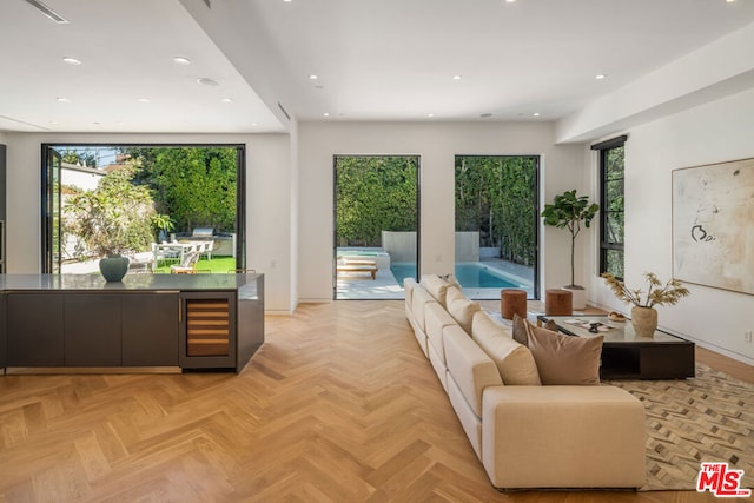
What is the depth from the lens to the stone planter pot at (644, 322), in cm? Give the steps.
Opposite edges: (644, 306), (644, 337)
Actual size across the line of sight ≈ 29.5 cm
Size in pixels = 337 − 306 = 31 px
Focal length ≈ 410 px
Distance = focal length × actual size ÷ size in pixels = 410 × 29.5 ÷ 31 = 390.2 cm
